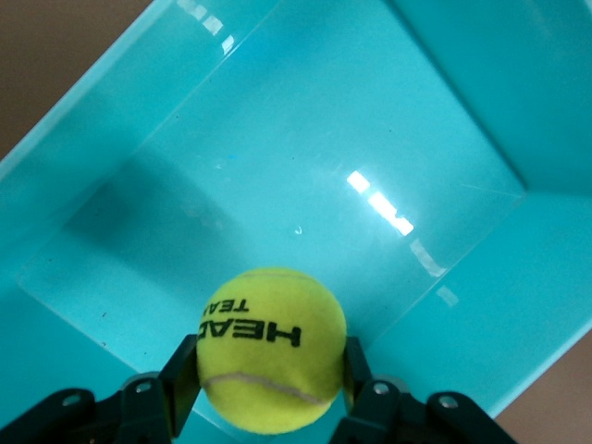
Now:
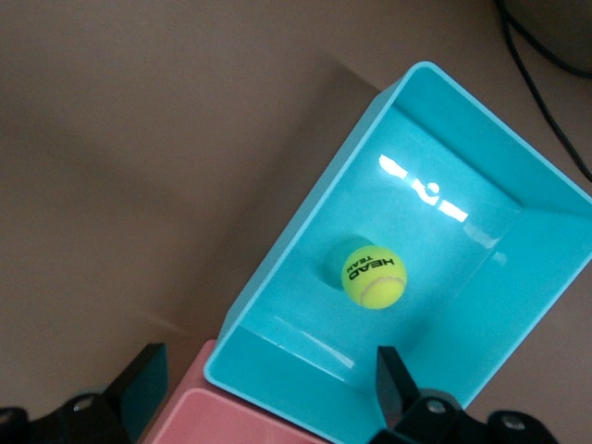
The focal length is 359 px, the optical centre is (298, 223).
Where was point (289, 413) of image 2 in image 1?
out of view
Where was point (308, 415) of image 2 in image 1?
out of view
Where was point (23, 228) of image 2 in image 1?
out of view
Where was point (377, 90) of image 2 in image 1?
out of view
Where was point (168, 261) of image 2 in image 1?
out of view
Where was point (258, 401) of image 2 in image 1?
out of view
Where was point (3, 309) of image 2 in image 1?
out of view
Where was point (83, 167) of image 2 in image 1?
out of view
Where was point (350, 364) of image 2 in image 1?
hidden
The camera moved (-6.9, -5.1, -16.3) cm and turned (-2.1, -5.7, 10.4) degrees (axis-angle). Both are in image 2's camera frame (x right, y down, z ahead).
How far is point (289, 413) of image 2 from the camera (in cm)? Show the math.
Same point in image 1: out of view, so can't triangulate
Depth ≈ 33.2 cm
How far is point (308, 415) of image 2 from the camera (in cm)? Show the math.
Same point in image 1: out of view, so can't triangulate
Depth ≈ 34.5 cm
